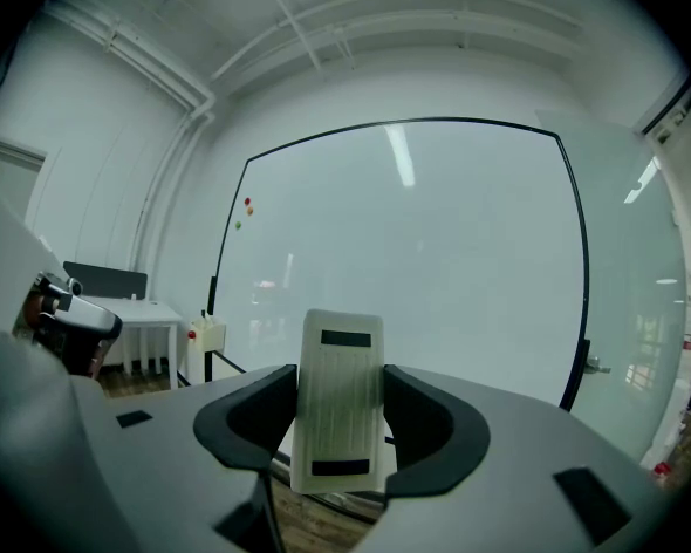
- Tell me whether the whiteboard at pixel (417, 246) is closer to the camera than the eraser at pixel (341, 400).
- no
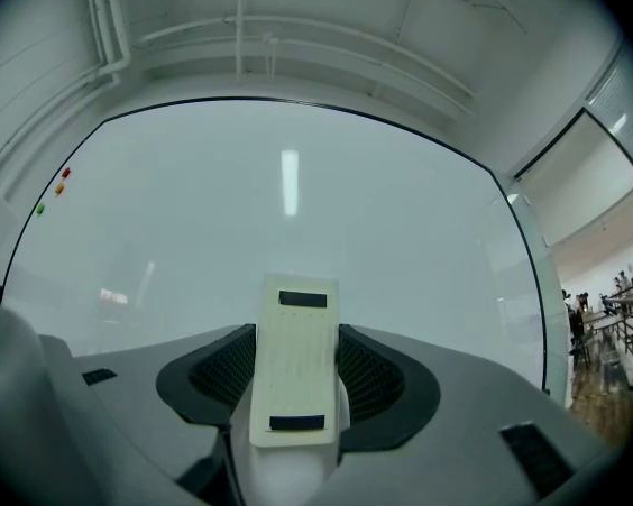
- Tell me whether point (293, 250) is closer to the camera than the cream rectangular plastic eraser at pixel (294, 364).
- no
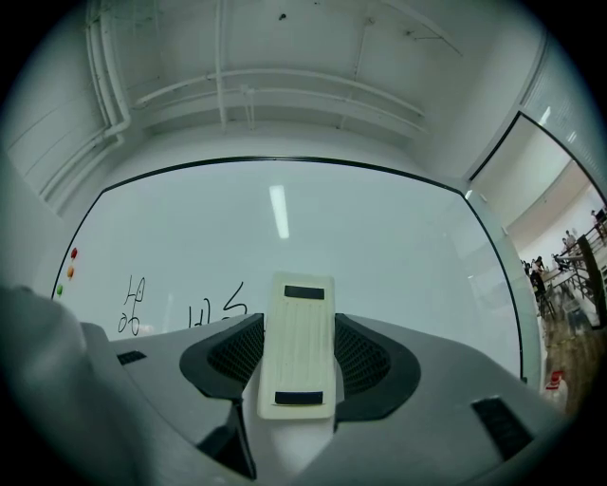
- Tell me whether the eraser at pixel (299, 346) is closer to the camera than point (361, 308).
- yes
